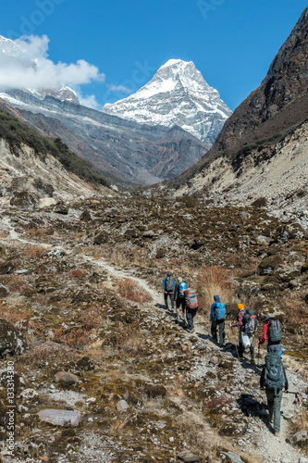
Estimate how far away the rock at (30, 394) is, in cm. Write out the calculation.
Endpoints: (20, 395), (37, 393)
Real span ~ 32.1 cm
Span in the image = sqrt((37 - 20)**2 + (395 - 393)**2) = 17 px
Focal length ~ 290 px
Depth = focal length * real span / span in the image = 290 * 32.1 / 17 = 547.6 cm
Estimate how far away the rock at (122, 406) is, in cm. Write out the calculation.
Endpoints: (122, 399), (122, 412)
Real span ~ 24.9 cm
Span in the image = 412 - 399 = 13 px
Depth = focal length * real span / span in the image = 290 * 24.9 / 13 = 555.5 cm
